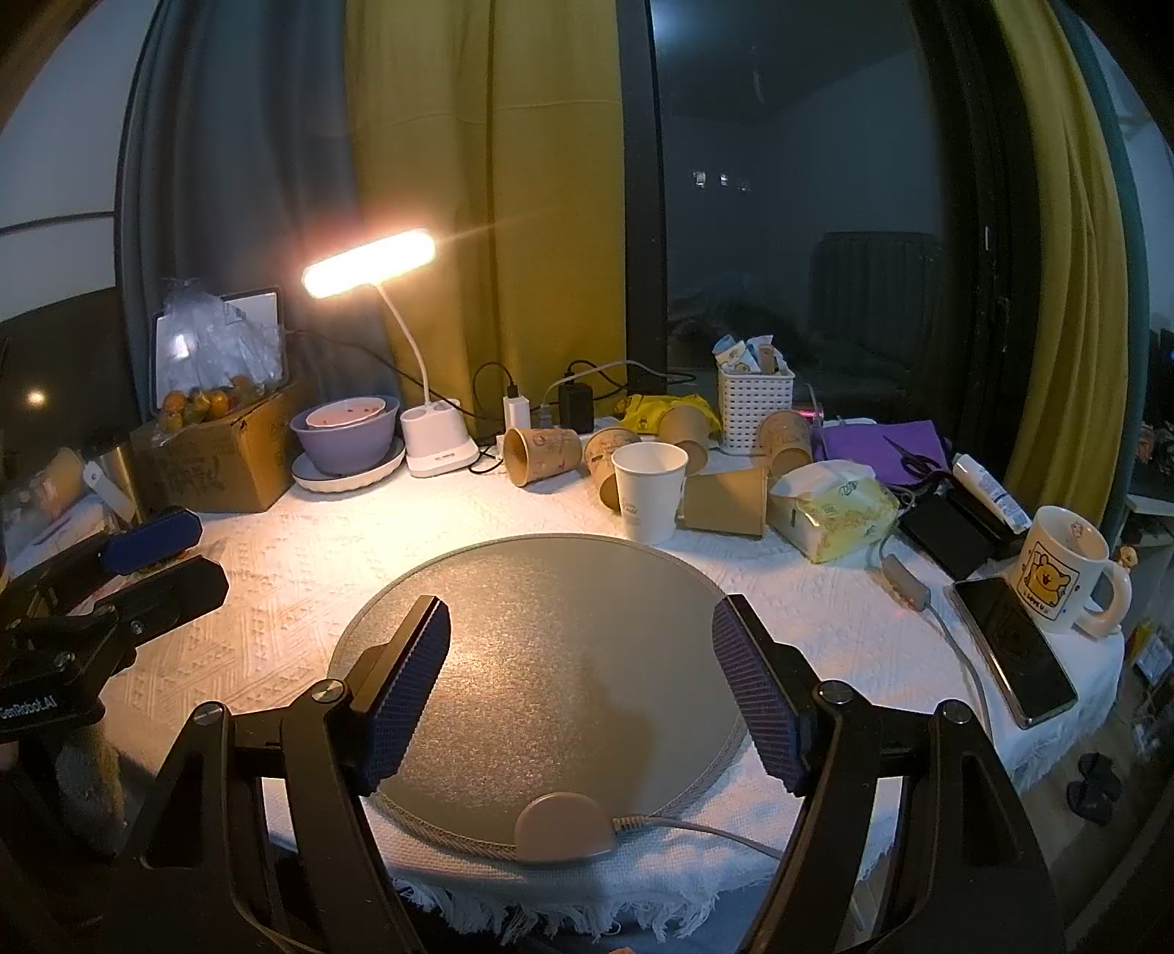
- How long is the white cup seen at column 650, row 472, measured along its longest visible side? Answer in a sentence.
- Based on the photo, the length of the white cup seen at column 650, row 472 is estimated at 10.0 centimeters.
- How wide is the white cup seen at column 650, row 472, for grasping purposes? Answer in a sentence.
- The white cup seen at column 650, row 472 is roughly 5.8 centimeters across.
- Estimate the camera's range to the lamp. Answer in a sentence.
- The camera sees the lamp at a depth of 61.8 centimeters.
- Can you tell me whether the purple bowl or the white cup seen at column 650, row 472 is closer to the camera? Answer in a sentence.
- From the camera's viewpoint, the closer of the purple bowl and the white cup seen at column 650, row 472 is the white cup.
